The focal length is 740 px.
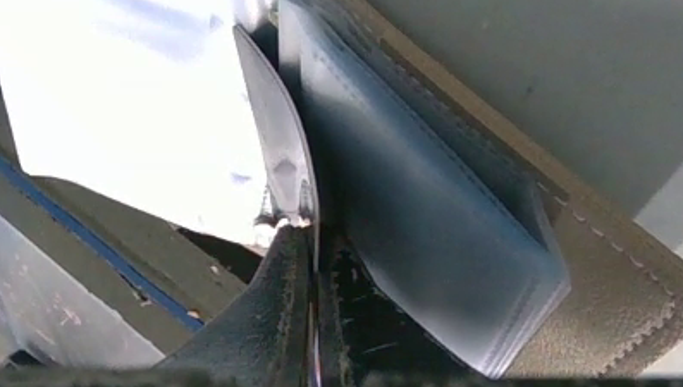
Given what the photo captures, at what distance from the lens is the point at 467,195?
4.54 inches

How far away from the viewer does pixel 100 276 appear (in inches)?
12.30

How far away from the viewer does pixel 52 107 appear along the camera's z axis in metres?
0.18

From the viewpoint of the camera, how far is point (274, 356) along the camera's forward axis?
83mm

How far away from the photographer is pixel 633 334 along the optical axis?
0.13m

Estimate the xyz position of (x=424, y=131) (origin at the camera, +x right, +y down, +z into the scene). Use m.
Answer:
(0.013, -0.010, 0.122)

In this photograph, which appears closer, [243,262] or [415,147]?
[415,147]

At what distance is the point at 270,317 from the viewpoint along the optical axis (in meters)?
0.10

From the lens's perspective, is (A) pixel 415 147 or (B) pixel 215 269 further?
(B) pixel 215 269

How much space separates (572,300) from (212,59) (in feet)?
0.28

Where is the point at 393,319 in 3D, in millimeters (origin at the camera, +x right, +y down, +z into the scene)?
(7, 16, 96)

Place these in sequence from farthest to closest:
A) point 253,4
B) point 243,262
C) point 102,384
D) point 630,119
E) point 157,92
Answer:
1. point 243,262
2. point 157,92
3. point 253,4
4. point 630,119
5. point 102,384

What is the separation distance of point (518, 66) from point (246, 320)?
0.06m

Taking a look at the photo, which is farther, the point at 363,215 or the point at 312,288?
the point at 363,215

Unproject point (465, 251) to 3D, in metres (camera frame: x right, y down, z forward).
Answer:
(0.019, 0.009, 0.118)

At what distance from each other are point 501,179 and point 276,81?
0.148 ft

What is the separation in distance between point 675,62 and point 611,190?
27mm

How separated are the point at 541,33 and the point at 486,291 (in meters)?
0.04

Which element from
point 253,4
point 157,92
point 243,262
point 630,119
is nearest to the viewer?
point 630,119

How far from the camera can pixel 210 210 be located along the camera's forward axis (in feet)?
0.62

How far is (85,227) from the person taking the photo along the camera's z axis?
291mm

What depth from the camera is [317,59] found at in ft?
0.41

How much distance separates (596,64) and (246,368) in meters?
0.06
